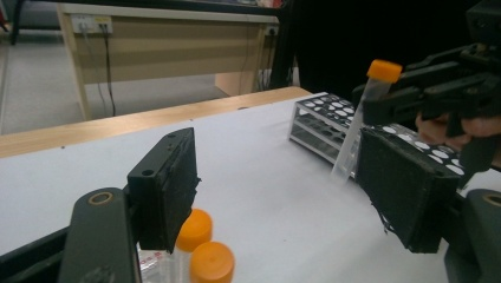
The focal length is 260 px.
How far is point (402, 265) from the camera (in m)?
0.266
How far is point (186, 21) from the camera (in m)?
1.489
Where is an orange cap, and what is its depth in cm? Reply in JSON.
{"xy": [213, 258], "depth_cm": 11.8}
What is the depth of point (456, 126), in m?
0.201
